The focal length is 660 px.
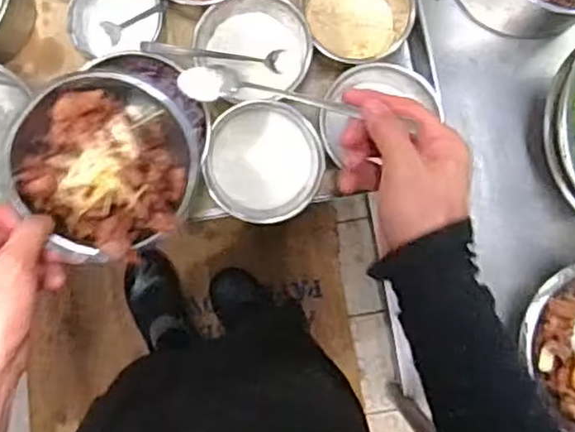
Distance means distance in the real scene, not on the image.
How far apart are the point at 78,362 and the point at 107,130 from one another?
1.006 metres

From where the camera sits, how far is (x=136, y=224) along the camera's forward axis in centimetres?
57.3

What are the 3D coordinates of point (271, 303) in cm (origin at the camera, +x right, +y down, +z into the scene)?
(-4.3, 18.0, 150.3)

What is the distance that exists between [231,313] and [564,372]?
920 millimetres

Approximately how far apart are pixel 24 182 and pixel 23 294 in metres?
0.122

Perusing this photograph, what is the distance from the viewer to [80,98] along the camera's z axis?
568 millimetres

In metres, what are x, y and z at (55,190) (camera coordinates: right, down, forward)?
(-0.200, -0.023, 0.556)

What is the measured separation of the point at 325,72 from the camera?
0.740m

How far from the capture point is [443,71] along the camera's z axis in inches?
26.42

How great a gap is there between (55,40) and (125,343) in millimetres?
847

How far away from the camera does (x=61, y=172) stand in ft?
1.822

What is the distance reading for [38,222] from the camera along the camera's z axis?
1.723 feet

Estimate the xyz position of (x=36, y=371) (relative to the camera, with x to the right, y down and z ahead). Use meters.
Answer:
(-0.541, 0.322, 1.445)

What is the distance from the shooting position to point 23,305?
48.3 cm

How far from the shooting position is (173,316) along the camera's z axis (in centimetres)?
143.9

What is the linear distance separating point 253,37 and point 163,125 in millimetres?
168

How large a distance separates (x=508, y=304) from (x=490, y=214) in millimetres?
85

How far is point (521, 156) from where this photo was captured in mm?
678
